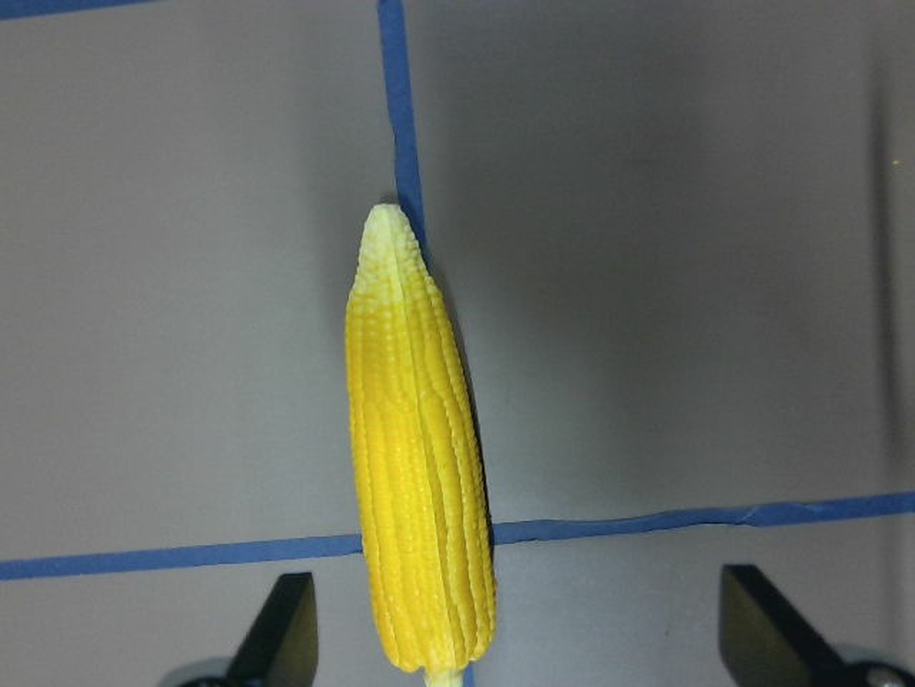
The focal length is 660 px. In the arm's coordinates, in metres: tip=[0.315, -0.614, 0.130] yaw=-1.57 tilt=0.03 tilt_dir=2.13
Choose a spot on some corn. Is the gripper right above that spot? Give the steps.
Corn: at (418, 474)
Going straight down, the gripper lands at: (498, 438)
Gap right in the image ≈ -0.031 m
Gap up in the image ≈ -0.001 m
Image right, in the arm's axes = (cos(yaw), sin(yaw)) = (cos(-1.57), sin(-1.57)) = (0.001, -1.000)
Image up, in the arm's axes = (-sin(yaw), cos(yaw)) = (1.000, 0.001)
Move = gap right · image right + gap up · image up = -0.031 · (0.001, -1.000) + (-0.001) · (1.000, 0.001) = (-0.001, 0.031) m
Target = tip + move = (0.315, -0.614) + (-0.001, 0.031) = (0.314, -0.583) m
Distance to move = √((-0.001)² + 0.031²) = 0.031 m
Lined up (within 0.02 m)? 0.031 ≥ 0.02, so no
